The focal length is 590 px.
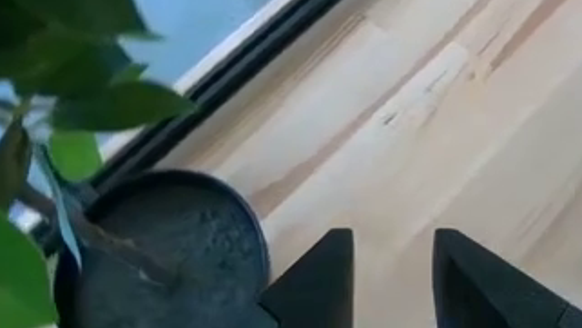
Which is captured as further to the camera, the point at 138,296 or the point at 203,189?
the point at 203,189

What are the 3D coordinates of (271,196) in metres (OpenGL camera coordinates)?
(-0.014, -0.024, -0.443)

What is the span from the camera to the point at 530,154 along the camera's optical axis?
41.9 cm

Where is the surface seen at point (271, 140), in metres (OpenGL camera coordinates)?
(-0.014, 0.019, -0.462)

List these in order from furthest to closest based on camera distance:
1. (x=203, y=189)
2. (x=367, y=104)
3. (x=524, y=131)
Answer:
1. (x=367, y=104)
2. (x=524, y=131)
3. (x=203, y=189)

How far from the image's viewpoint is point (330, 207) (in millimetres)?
432

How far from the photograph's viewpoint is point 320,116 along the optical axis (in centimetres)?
46.2

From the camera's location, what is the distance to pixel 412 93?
1.493 feet

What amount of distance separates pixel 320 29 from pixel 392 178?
0.482ft

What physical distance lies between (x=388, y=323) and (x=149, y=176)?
0.601ft

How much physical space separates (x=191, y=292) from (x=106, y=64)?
0.218 meters

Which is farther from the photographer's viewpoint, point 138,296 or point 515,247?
point 515,247

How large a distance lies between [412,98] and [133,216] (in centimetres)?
22.5

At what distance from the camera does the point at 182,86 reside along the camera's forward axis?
48.3 centimetres

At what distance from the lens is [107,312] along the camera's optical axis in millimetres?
337

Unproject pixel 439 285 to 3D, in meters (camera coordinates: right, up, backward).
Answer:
(0.025, -0.020, -0.096)

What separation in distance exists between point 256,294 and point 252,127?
0.171 metres

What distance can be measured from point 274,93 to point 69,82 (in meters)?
0.333

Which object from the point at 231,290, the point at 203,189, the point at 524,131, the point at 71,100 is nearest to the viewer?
the point at 71,100

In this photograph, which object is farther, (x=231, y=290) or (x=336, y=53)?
(x=336, y=53)

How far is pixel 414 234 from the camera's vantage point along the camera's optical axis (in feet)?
1.353

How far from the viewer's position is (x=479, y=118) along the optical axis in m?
0.437

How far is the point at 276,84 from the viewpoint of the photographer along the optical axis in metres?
0.480
